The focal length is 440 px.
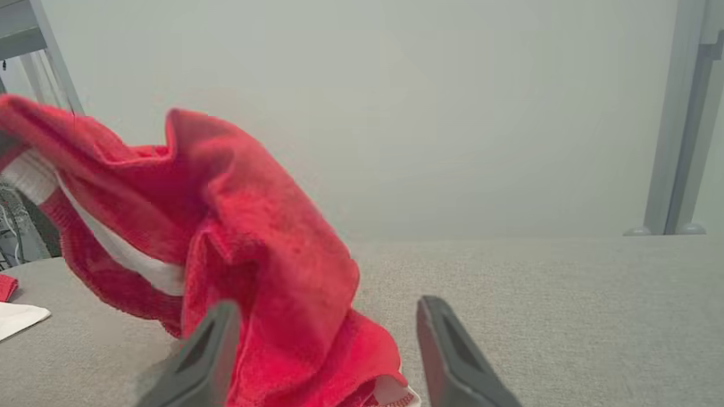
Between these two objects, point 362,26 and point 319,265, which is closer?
point 319,265

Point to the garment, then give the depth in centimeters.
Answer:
(234,245), 20.6 centimeters

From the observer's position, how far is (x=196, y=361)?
0.079 meters

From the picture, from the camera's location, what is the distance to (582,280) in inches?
13.52

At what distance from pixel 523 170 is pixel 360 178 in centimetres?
24.9

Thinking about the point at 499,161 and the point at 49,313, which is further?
the point at 499,161

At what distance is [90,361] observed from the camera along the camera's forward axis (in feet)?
0.997

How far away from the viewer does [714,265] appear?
1.138ft

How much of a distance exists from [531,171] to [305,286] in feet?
1.824

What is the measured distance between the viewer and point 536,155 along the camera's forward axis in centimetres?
67.8

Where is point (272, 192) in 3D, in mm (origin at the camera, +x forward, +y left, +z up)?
(220, 45, 5)

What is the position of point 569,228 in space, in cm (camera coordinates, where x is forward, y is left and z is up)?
(70.5, -31.5, -4.2)

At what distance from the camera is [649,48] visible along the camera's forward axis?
60.5cm

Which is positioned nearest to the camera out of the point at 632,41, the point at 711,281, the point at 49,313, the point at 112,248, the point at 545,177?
the point at 112,248

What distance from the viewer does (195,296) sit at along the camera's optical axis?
0.702 feet

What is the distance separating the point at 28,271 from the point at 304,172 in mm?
433

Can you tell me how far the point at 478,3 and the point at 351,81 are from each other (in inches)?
7.73

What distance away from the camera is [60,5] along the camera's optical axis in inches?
29.77
